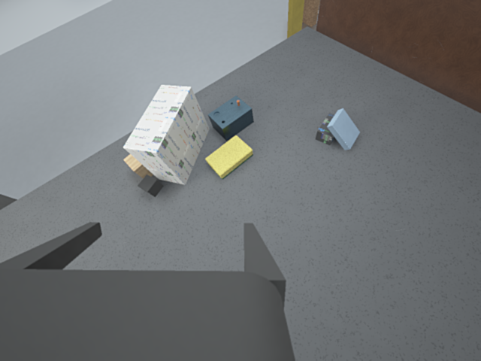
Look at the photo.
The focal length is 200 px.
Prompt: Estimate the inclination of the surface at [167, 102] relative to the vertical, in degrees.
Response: 90

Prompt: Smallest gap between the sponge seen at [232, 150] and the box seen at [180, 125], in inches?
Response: 1.4

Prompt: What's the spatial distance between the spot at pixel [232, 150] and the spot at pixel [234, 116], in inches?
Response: 3.5

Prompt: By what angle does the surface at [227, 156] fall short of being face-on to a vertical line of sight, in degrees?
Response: 0

